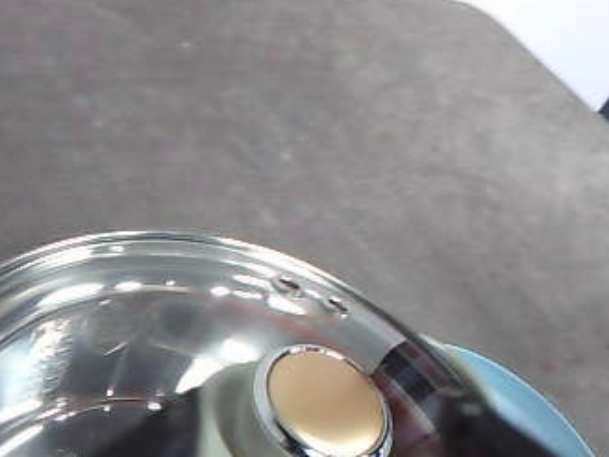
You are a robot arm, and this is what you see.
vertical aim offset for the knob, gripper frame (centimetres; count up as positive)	-6.1
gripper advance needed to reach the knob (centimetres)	8.9
